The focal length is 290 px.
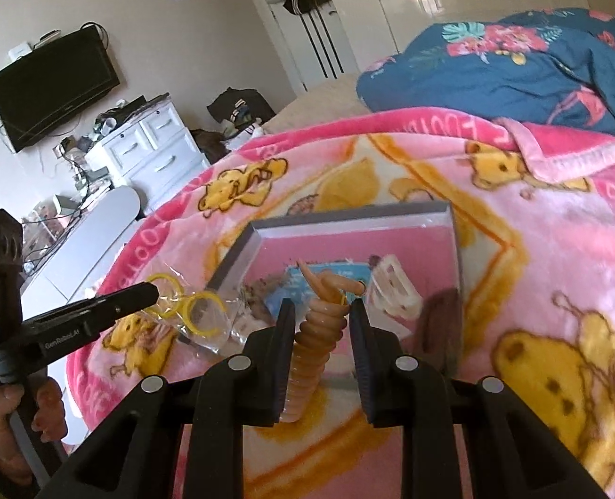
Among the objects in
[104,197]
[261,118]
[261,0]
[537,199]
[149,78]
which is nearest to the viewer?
[537,199]

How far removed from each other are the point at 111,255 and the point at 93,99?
3.099 feet

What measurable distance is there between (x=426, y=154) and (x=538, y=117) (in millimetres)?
254

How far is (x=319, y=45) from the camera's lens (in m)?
2.692

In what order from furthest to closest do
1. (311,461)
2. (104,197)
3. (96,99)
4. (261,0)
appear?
(261,0)
(96,99)
(104,197)
(311,461)

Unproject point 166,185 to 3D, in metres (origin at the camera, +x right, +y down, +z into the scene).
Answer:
(-0.770, -0.341, 1.412)

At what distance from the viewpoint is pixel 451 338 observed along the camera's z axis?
0.212 m

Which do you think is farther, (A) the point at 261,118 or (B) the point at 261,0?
(B) the point at 261,0

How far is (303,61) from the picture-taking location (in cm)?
290.0

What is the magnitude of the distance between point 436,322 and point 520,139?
34.0 cm

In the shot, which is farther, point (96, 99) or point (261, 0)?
point (261, 0)

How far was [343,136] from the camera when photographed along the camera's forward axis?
2.042ft

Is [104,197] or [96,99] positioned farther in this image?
[96,99]

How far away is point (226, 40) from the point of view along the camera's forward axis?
2.135m

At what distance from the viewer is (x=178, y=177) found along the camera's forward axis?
1471 millimetres

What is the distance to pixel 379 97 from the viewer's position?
2.150 ft

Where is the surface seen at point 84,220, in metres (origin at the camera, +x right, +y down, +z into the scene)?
(-0.981, -0.111, 0.982)

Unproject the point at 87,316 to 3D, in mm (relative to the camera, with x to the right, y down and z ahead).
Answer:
(-137, 43, 138)

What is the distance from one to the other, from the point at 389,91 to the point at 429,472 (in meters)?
0.723

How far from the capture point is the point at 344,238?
398 millimetres

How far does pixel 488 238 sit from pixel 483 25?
0.518 m

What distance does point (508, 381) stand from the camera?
182 millimetres

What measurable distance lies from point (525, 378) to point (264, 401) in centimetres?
23.3
